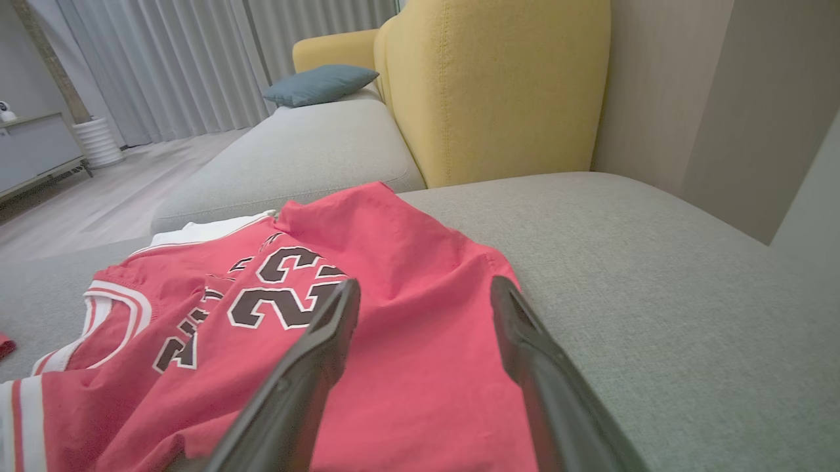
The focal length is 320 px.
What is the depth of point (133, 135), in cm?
323.2
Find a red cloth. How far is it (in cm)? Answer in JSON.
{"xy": [155, 385], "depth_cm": 18.7}
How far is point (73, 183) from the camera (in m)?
2.338
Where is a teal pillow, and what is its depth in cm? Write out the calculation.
Position in the image: (319, 86)
Endpoints: (271, 100), (370, 70)
Apparent span = sqrt((370 - 271)^2 + (100 - 70)^2) = 103 px
True span ≈ 53.2 cm
Distance from the camera = focal length * true span / apparent span = 320 * 53.2 / 103 = 165.3 cm
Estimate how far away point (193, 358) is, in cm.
19.5
